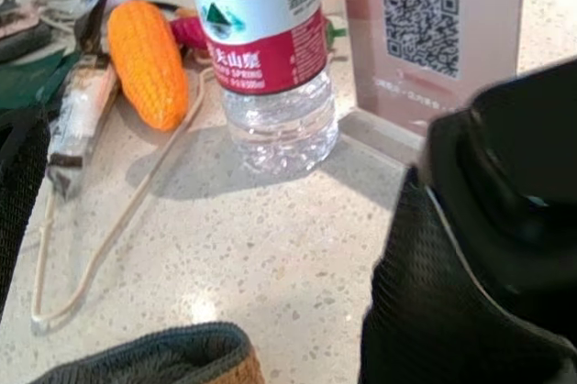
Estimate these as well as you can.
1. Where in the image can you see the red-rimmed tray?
No red-rimmed tray in view
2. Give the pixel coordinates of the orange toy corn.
(149, 61)
